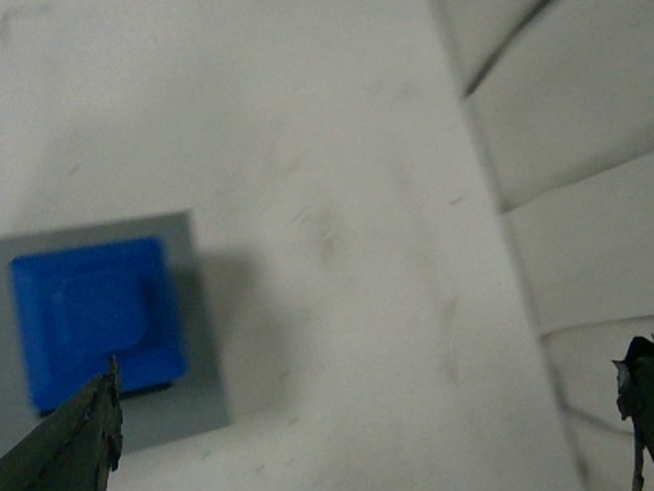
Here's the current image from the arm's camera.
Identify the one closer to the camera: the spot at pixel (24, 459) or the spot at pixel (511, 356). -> the spot at pixel (24, 459)
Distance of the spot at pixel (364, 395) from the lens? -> approx. 354 millimeters
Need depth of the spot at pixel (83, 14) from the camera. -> approx. 346 millimeters
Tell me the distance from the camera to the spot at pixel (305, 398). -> approx. 341 millimeters
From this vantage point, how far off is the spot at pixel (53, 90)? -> approx. 329 millimeters
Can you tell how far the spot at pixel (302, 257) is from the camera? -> approx. 359 millimeters
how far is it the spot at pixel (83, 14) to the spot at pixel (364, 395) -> approx. 271 millimeters
